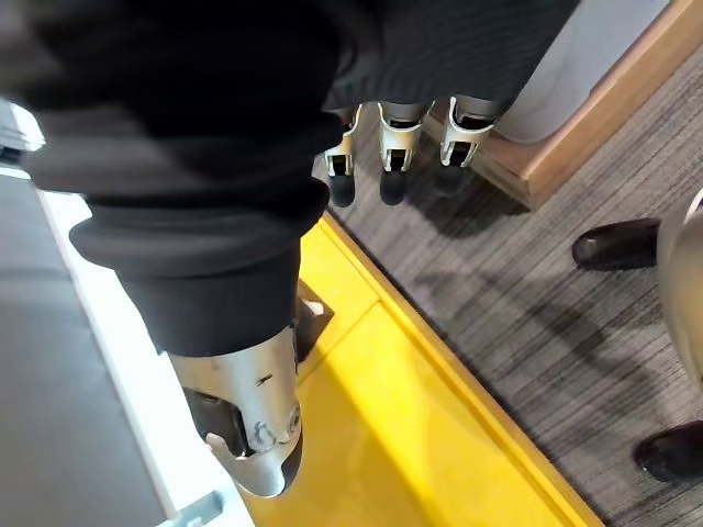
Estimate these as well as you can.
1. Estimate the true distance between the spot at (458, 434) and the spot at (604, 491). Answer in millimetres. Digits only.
306
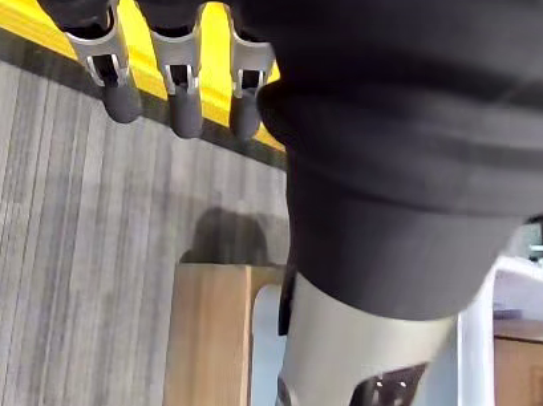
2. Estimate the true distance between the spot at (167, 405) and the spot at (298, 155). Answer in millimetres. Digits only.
729
